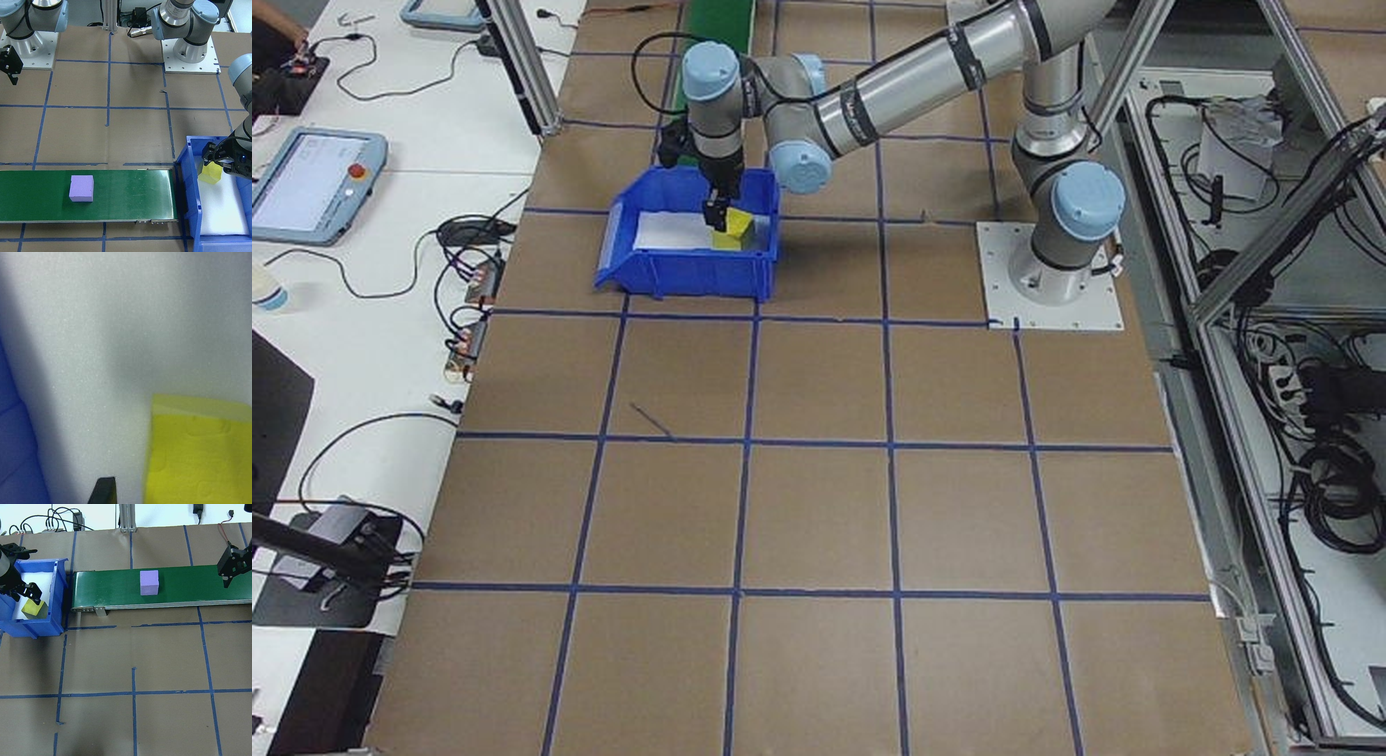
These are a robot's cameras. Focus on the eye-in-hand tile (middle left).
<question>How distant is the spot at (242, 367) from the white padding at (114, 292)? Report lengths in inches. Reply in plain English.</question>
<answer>The straight-line distance between the white padding at (114, 292) and the spot at (242, 367) is 3.7 in.</answer>
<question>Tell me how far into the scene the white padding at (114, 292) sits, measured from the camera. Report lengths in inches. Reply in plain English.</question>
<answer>In this image, the depth of the white padding at (114, 292) is roughly 9.0 in.</answer>
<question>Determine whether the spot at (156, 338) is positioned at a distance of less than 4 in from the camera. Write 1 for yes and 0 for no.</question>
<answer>0</answer>
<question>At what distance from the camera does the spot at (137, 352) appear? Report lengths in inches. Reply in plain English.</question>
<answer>Along the camera's viewing axis, the spot at (137, 352) is 9.1 in out.</answer>
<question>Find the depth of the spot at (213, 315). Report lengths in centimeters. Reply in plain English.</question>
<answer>Measured from the camera, the spot at (213, 315) is 22.4 cm away.</answer>
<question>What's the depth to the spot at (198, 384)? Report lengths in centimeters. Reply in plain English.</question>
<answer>The spot at (198, 384) is at a depth of 23.1 cm.</answer>
